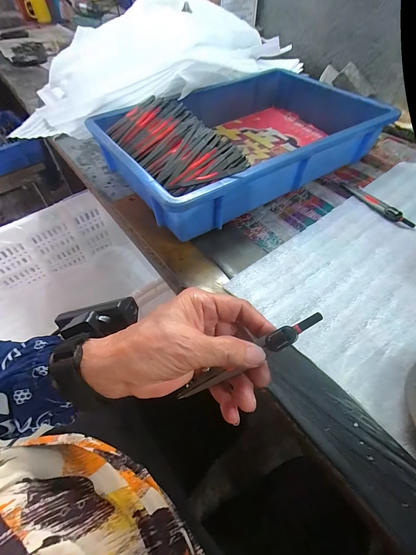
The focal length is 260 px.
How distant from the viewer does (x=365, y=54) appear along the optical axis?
0.556 m

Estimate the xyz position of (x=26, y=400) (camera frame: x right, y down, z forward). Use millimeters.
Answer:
(-135, 92, 194)

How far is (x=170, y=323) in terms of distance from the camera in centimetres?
18.4

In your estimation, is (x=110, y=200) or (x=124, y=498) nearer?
(x=124, y=498)

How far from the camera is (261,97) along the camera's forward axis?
52.9cm

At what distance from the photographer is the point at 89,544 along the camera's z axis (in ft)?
0.620

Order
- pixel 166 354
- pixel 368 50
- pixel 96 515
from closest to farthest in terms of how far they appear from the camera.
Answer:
pixel 166 354 < pixel 96 515 < pixel 368 50

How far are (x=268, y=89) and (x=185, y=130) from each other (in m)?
0.285

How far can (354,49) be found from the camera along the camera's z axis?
1.846 ft

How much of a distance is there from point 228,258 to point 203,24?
48.5 centimetres

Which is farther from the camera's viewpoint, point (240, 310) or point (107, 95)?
point (107, 95)

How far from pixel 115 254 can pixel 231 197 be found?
560mm

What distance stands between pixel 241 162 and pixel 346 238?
174 millimetres

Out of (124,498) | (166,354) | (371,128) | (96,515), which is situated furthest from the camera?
(371,128)

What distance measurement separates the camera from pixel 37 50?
940 millimetres

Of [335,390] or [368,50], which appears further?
[368,50]

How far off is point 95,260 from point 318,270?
63.7 cm

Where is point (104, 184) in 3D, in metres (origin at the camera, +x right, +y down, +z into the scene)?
(-0.178, -0.161, 0.448)

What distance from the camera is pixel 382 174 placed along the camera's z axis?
1.439 feet

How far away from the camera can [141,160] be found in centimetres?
37.0

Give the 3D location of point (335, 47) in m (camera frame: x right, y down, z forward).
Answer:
(0.286, -0.516, 0.583)

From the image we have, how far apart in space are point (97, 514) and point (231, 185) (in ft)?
1.074

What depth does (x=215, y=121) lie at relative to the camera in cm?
53.3
